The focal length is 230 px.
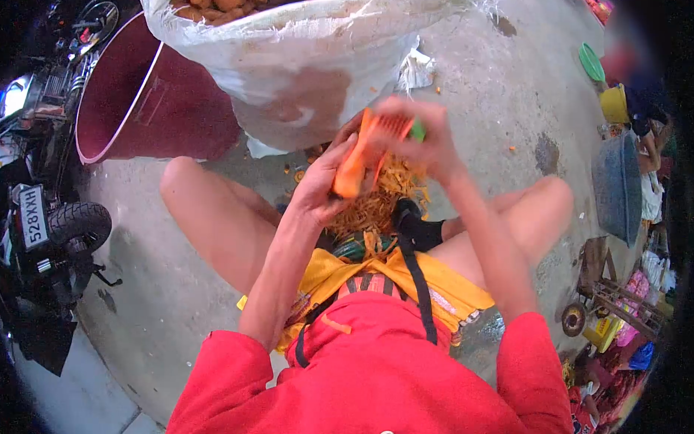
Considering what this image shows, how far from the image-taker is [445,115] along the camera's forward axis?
0.242 meters

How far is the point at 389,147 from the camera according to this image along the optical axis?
26.8 centimetres

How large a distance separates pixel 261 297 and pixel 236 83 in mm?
371

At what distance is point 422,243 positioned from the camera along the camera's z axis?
1.956ft

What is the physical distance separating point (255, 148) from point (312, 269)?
19.87 inches

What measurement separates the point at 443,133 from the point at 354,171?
12.5cm

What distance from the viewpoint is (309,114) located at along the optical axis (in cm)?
45.5

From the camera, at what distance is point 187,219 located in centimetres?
31.2

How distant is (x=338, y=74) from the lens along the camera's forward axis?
0.336 m

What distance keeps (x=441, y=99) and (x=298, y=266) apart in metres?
0.789

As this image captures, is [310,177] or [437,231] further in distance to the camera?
[437,231]

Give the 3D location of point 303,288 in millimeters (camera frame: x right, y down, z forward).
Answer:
(-76, 125, 384)

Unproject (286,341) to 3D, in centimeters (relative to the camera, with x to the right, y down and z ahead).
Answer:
(-10.6, 22.4, 36.2)

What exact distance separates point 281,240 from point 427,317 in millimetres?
267

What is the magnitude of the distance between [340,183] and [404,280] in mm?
210

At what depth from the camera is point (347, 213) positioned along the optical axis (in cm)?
77.0

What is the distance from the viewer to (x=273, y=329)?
0.318 metres

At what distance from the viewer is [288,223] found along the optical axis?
0.316m

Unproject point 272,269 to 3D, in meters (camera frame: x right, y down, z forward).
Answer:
(-0.109, 0.077, 0.319)
